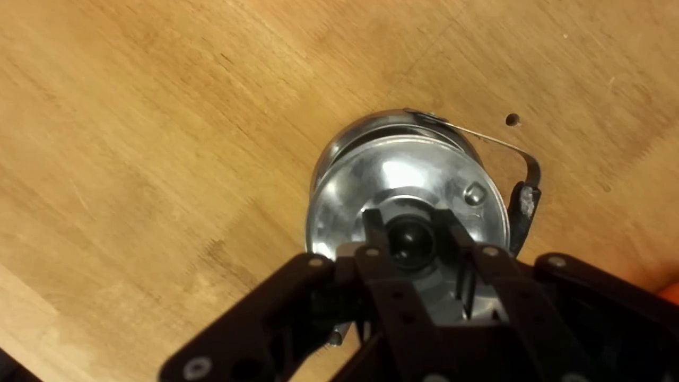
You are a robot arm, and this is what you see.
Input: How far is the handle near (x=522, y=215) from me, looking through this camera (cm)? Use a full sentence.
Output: From the lens, the handle near (x=522, y=215) is about 22.7 centimeters away.
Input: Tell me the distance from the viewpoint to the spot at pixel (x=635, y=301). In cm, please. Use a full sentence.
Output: From the viewpoint of this photo, the spot at pixel (x=635, y=301) is 10.1 centimeters away.
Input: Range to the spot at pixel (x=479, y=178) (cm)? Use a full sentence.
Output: Looking through the camera, the spot at pixel (x=479, y=178) is about 18.2 centimeters away.
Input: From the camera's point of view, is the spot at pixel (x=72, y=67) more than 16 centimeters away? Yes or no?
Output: yes
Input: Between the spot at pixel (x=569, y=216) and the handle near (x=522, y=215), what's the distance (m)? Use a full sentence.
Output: The actual distance between the spot at pixel (x=569, y=216) and the handle near (x=522, y=215) is close to 0.091 meters.
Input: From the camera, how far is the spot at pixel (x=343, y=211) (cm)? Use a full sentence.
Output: From the viewpoint of this photo, the spot at pixel (x=343, y=211) is 18.8 centimeters away.
